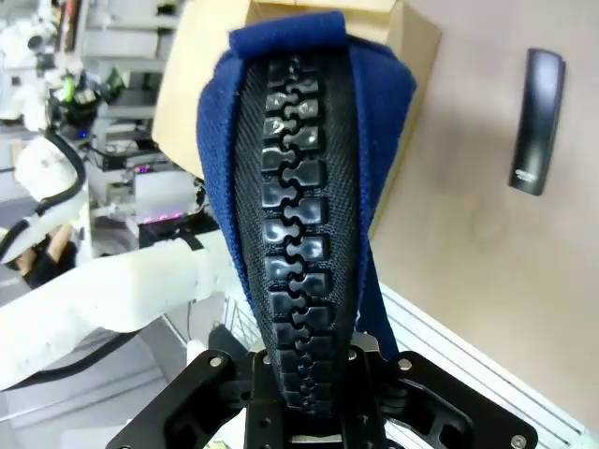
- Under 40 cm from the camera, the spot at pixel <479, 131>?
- yes
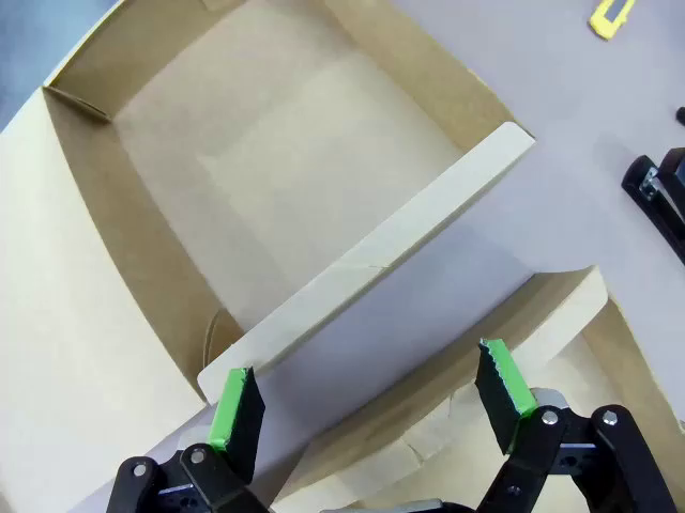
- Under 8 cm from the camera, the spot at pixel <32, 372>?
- no
